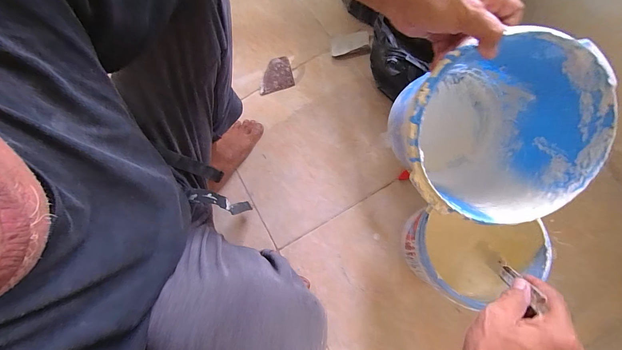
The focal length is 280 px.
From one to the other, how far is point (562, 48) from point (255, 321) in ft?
1.33

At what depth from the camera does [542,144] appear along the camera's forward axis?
0.38 meters

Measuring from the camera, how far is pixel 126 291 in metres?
0.25

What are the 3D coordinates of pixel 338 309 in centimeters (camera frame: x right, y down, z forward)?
(5.7, 27.8, 57.4)

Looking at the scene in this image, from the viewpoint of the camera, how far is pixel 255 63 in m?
0.77

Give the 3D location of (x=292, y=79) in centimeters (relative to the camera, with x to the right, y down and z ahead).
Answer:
(-4.9, -24.9, 72.3)

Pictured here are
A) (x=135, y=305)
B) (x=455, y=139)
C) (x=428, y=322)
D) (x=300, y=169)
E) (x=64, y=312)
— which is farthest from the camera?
(x=300, y=169)

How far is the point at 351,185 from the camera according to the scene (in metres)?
0.65

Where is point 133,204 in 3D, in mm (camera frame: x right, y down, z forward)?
(-180, 30, 282)

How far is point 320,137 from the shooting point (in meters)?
0.69

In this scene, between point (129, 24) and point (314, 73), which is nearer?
point (129, 24)

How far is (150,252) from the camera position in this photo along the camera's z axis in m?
0.29

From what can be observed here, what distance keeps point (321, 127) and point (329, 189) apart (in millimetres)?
163

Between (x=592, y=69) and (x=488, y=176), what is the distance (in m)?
0.18

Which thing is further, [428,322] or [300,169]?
[300,169]

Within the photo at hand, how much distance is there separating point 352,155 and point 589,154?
0.41 meters

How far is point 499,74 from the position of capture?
0.41 m

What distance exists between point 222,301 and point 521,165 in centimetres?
43.0

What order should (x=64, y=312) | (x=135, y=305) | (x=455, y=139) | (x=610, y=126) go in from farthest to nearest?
(x=455, y=139) → (x=610, y=126) → (x=135, y=305) → (x=64, y=312)

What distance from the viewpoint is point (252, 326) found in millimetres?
211

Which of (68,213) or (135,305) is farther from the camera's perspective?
(135,305)

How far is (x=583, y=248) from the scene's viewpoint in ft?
1.81

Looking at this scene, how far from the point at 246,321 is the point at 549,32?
388mm
